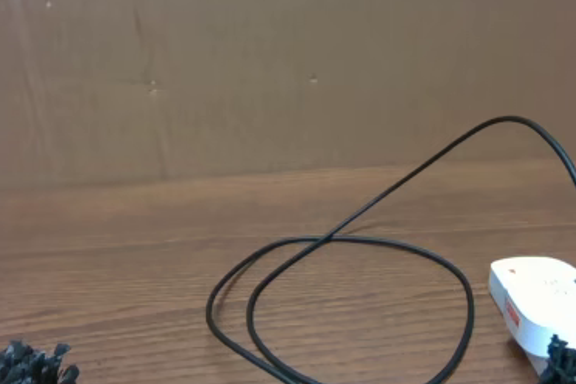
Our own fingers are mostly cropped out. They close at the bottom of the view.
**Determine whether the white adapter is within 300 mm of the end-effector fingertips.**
Yes.

